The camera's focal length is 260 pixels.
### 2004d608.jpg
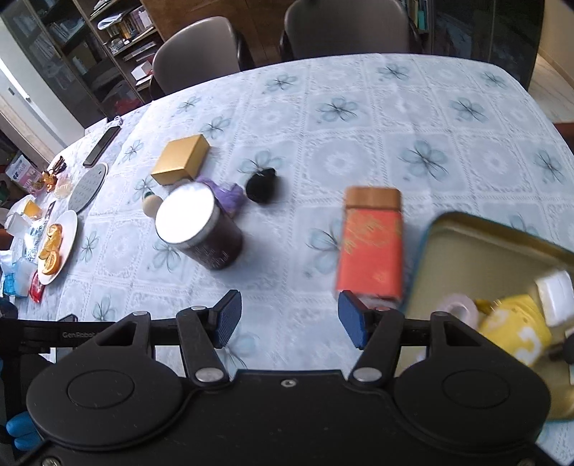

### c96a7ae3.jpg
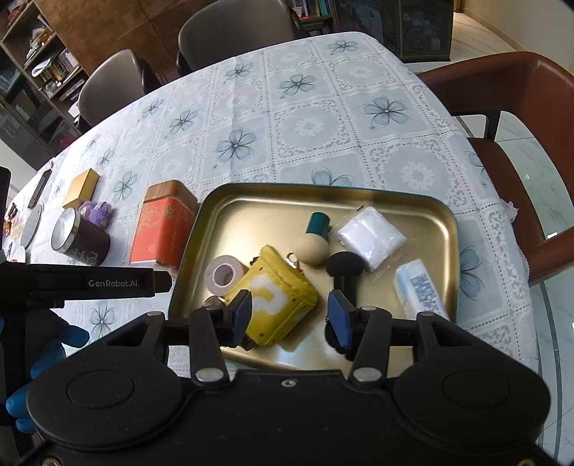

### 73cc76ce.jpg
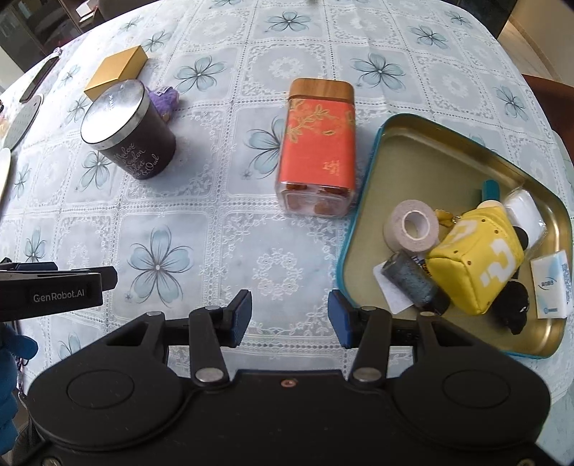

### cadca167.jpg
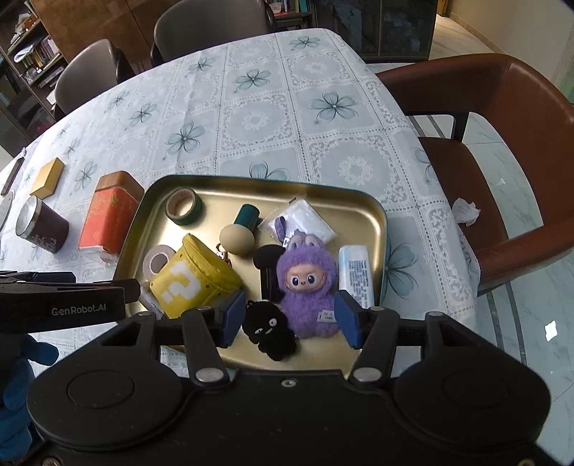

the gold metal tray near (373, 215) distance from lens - 289 millimeters.
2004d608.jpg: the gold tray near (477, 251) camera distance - 258 millimeters.
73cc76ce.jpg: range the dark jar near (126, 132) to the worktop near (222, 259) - 150 millimeters.
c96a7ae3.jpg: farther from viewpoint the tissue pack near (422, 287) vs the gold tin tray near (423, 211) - The gold tin tray.
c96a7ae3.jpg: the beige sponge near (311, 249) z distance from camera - 270 millimeters.
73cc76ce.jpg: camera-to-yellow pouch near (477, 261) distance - 167 millimeters.
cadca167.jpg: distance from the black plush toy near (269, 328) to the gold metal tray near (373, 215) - 164 millimeters.
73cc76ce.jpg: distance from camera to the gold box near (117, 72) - 287 millimeters.
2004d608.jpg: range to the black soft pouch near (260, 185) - 349 millimeters.
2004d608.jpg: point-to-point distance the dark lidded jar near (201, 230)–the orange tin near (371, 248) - 166 millimeters.
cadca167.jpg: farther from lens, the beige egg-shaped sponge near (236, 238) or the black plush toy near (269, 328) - The beige egg-shaped sponge.
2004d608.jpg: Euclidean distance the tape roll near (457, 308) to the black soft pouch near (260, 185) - 277 millimeters.
